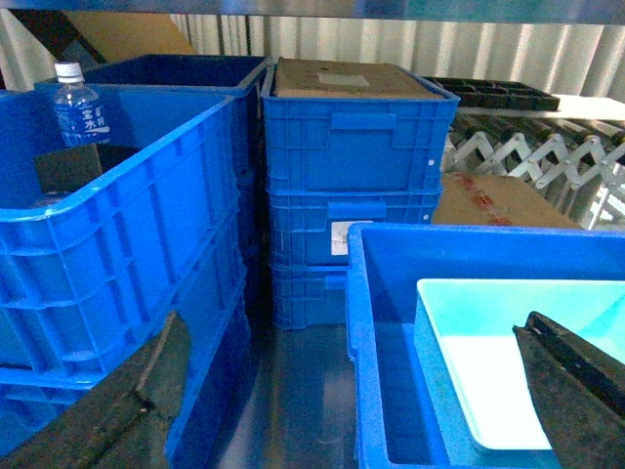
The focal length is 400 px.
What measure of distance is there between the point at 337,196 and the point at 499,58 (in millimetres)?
1291

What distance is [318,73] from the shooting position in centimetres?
79.2

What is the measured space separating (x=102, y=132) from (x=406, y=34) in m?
1.307

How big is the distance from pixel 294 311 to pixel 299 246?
16.1cm

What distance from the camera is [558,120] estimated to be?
1.223 metres

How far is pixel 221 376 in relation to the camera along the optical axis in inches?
25.27

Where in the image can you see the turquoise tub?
(479, 361)

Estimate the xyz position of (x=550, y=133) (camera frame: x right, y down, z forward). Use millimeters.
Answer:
(650, -315, 1124)

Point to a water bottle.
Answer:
(76,107)

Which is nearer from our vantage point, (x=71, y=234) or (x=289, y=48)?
(x=71, y=234)

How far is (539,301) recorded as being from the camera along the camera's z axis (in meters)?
0.554

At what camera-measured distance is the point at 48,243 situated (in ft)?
0.871

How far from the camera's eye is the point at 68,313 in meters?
0.300

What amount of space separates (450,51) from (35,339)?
5.478 ft

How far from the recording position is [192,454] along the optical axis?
531mm

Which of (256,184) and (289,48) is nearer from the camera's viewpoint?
(256,184)

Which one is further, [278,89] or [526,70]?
[526,70]

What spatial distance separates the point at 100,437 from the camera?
0.211 feet

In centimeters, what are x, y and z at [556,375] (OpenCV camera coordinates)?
(5.0, 2.8, 8.5)
